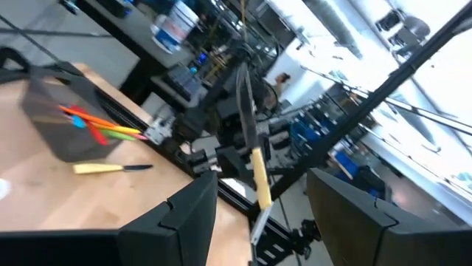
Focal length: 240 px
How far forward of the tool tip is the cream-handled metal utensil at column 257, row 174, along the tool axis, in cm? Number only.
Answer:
19.9
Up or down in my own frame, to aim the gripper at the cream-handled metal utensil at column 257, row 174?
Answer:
down
